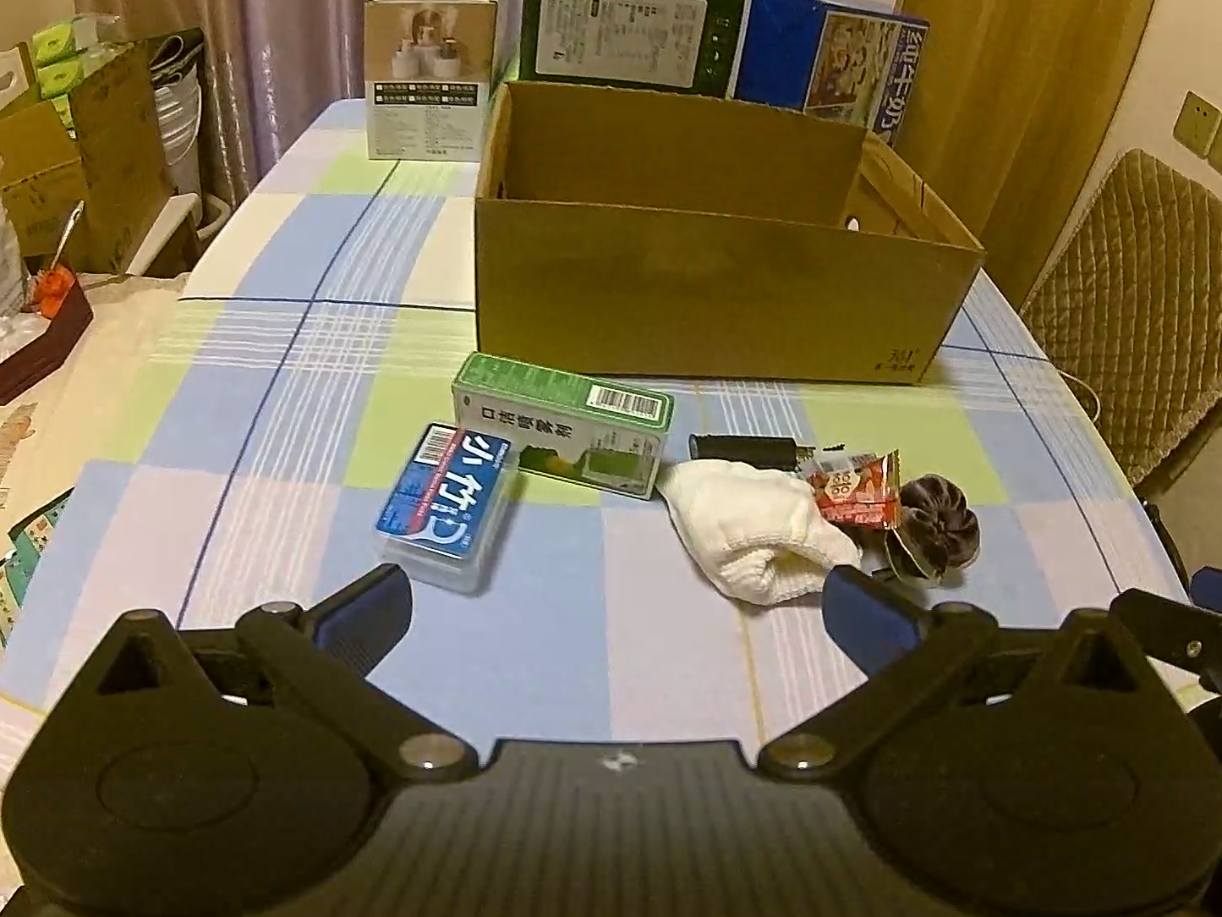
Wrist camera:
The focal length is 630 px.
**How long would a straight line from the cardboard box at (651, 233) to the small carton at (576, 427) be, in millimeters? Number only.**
115

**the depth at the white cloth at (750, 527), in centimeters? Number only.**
29.2

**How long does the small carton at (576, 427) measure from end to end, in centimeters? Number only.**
11.2

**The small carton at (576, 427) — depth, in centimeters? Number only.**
32.5

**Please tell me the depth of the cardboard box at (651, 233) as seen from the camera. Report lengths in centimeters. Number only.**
34.0

